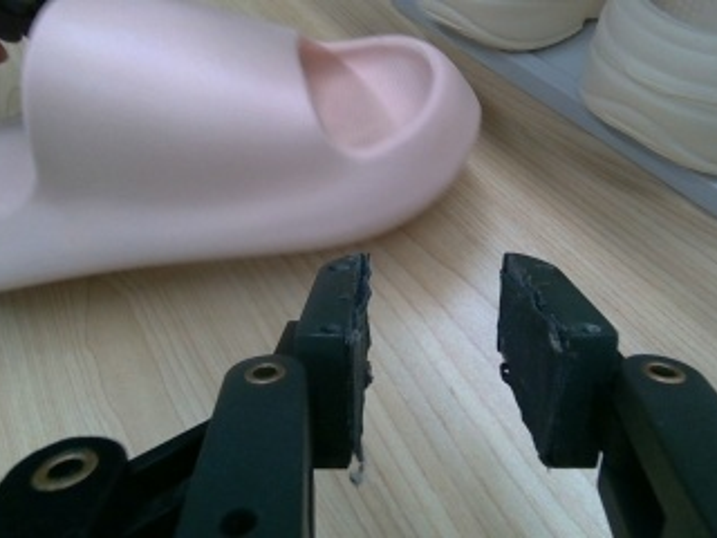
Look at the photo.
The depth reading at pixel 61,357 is 21 cm.
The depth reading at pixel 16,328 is 23 cm.
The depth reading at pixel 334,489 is 16 cm.
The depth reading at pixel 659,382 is 7 cm.
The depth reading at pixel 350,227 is 19 cm.
